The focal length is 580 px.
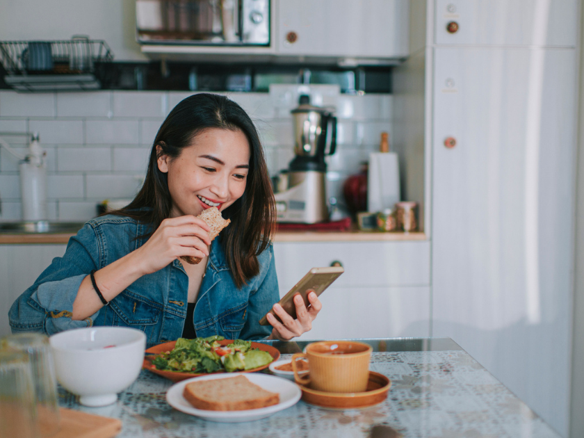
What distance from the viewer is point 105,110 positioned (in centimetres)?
280

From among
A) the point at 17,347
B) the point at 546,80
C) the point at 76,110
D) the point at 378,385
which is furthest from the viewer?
the point at 76,110

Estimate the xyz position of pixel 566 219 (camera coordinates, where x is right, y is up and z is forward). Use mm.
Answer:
(1124, -2, 2332)

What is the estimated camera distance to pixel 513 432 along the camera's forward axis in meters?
0.71

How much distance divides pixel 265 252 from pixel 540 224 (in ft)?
4.38

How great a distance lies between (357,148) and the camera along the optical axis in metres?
2.87

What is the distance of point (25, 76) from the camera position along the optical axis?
257 cm

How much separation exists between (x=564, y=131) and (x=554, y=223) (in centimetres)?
38

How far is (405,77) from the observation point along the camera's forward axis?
8.59 ft

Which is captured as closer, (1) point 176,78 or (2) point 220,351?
(2) point 220,351

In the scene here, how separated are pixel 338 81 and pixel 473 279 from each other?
3.84 feet

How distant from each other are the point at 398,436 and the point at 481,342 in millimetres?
1803

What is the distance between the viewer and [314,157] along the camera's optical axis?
253 cm

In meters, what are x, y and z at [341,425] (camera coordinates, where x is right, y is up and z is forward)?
(0.06, -0.26, 0.73)

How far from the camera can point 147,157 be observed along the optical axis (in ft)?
9.09

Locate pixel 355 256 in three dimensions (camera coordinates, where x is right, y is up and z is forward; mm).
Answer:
(257, -153, 2325)

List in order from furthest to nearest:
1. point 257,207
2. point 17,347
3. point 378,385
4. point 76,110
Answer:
point 76,110 > point 257,207 > point 378,385 > point 17,347

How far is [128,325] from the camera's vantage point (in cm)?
139

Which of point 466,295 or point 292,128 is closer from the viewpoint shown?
point 466,295

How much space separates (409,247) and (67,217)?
1.62 meters

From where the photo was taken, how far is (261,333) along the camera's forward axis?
56.7 inches

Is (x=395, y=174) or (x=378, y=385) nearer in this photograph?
(x=378, y=385)

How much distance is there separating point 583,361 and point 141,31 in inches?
88.5
